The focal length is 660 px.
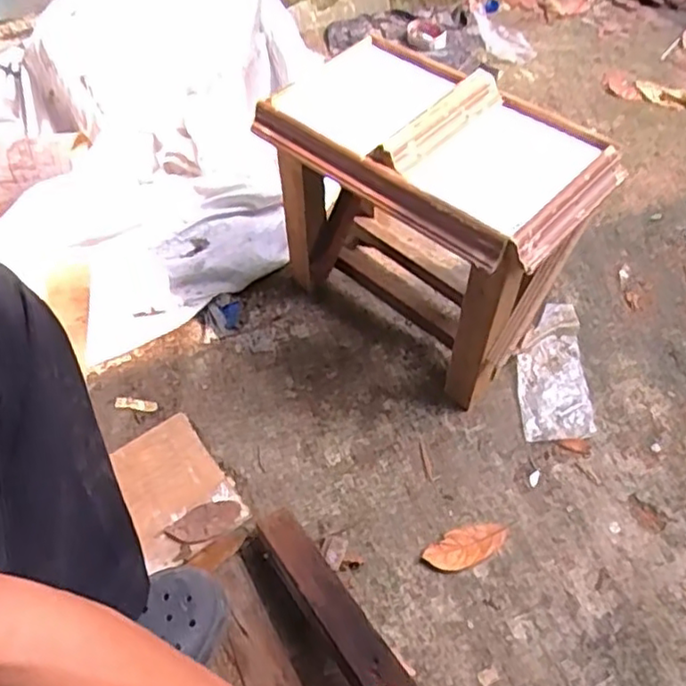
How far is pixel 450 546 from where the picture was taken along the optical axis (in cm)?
75.3

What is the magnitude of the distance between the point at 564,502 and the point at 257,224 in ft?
2.021

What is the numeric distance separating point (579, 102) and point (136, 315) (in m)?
0.944

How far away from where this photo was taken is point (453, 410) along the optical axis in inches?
34.23

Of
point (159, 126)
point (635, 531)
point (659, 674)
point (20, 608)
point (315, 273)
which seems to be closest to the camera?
point (20, 608)

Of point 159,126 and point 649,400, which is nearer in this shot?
point 649,400

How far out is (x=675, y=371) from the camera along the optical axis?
898 mm

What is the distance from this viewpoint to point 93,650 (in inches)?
11.88

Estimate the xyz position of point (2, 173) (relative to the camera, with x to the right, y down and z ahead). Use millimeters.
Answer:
(-530, -264, 1031)

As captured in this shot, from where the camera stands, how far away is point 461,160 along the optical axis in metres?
0.737

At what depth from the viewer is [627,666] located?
26.67 inches

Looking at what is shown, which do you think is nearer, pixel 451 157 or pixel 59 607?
pixel 59 607

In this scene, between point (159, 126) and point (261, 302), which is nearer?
point (261, 302)

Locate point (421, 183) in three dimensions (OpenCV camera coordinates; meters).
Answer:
(0.085, -0.172, 0.712)

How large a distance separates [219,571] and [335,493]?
161mm

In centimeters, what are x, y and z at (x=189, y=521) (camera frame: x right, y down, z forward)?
(-18.0, 20.9, 77.6)

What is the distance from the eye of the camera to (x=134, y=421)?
887 mm

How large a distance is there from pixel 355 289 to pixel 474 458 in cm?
30.8

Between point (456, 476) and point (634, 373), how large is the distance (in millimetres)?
295

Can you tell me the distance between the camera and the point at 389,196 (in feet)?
2.294

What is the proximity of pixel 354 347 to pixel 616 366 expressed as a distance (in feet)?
1.184

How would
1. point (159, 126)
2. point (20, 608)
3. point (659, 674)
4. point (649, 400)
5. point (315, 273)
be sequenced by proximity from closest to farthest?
point (20, 608) → point (659, 674) → point (649, 400) → point (315, 273) → point (159, 126)

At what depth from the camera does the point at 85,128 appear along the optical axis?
111.3 centimetres
